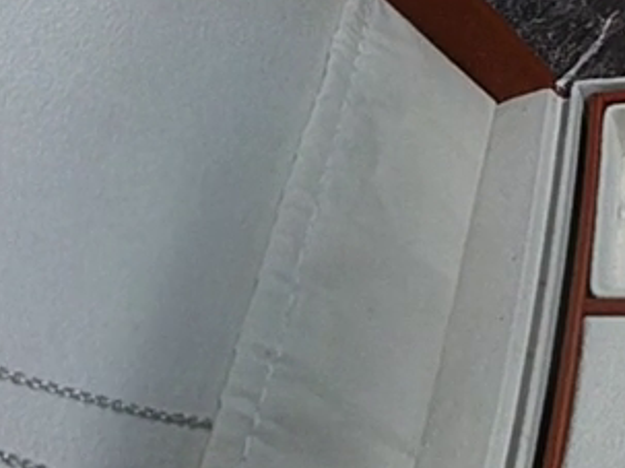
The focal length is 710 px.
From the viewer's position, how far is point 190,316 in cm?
11.9

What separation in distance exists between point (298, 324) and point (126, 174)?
42 mm

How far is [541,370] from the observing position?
141 millimetres

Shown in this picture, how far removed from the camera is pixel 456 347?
15.5 centimetres

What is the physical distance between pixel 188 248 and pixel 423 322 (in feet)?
0.194

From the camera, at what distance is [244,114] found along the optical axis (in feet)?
0.437

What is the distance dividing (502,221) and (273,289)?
0.066m

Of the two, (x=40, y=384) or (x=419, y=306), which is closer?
(x=40, y=384)

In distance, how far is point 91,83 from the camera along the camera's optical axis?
112 millimetres

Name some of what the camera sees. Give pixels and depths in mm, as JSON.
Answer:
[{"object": "raised lid", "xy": [23, 184], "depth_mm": 102}]

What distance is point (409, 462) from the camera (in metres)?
0.143

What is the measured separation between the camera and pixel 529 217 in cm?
16.1

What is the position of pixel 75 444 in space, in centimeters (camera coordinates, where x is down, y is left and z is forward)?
(3.1, 3.6, 10.0)

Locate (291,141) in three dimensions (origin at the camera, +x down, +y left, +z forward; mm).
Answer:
(-18, 4, 140)

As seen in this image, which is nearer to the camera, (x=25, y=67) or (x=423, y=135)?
(x=25, y=67)

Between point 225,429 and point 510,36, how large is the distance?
11.8cm

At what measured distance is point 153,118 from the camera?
0.391 ft

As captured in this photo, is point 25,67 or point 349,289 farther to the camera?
point 349,289
